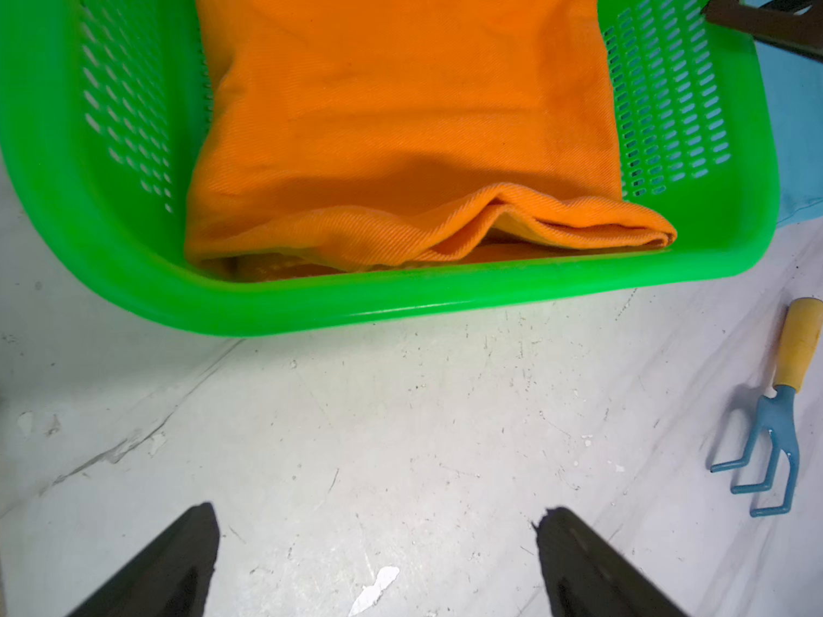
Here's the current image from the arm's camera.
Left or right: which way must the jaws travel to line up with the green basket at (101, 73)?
left
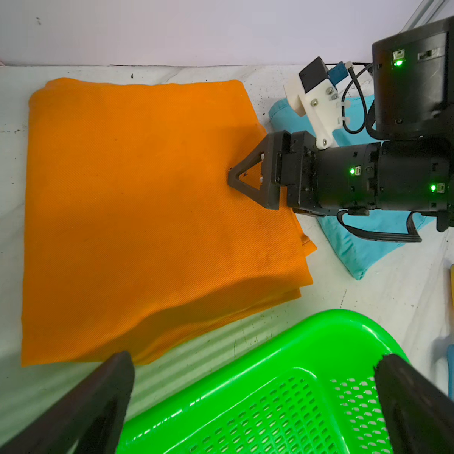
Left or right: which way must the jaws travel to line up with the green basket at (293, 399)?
right
